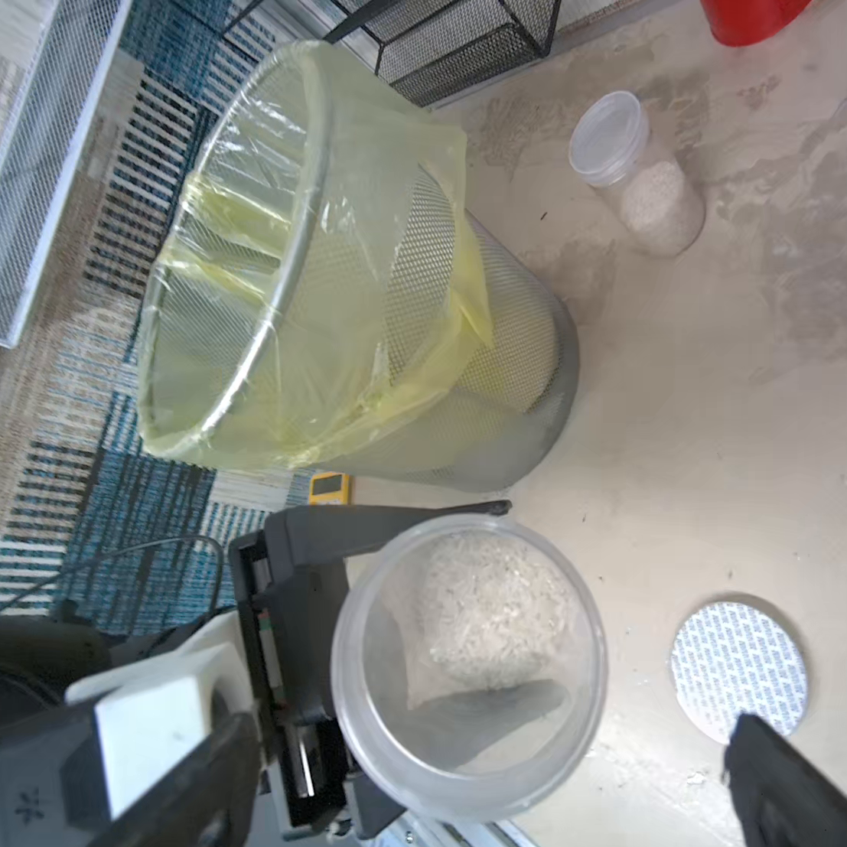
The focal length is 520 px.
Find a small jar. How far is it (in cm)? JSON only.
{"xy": [623, 161], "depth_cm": 34.5}
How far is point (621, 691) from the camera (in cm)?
39.0
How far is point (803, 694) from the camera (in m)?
0.313
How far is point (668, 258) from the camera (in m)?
0.437
